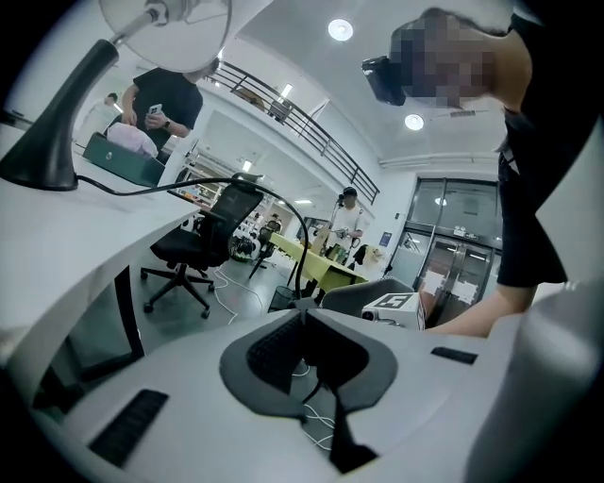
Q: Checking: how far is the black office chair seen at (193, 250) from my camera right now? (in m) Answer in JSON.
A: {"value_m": 0.74}
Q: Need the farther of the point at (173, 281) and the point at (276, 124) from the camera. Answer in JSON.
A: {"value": "point at (276, 124)"}
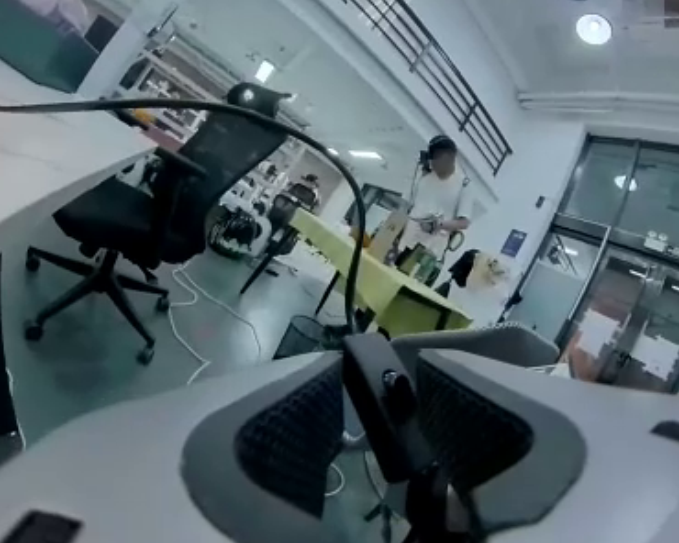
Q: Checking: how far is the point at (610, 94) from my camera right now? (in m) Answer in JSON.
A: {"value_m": 2.49}
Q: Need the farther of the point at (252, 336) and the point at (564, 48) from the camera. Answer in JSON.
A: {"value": "point at (564, 48)"}
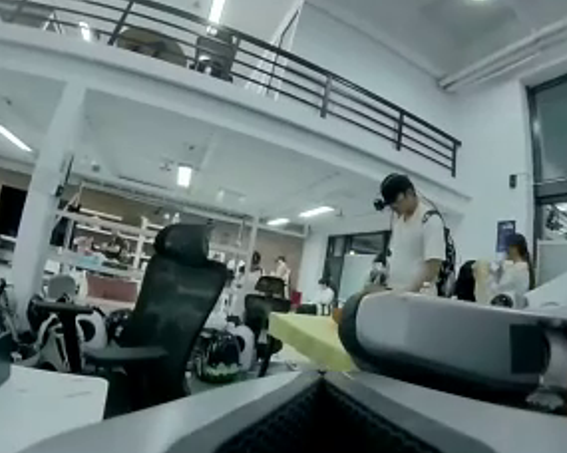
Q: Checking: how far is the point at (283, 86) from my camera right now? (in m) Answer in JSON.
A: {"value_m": 3.60}
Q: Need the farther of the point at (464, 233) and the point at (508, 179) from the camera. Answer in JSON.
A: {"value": "point at (464, 233)"}
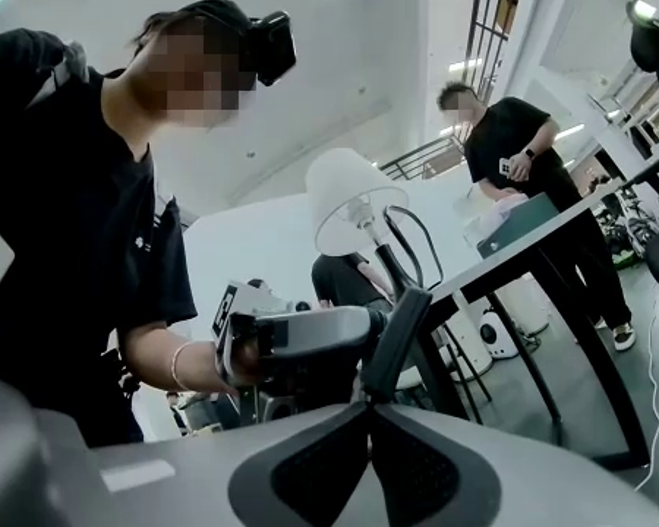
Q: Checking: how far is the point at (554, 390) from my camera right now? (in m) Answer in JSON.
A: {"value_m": 0.62}
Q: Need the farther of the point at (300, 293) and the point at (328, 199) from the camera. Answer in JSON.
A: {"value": "point at (300, 293)"}
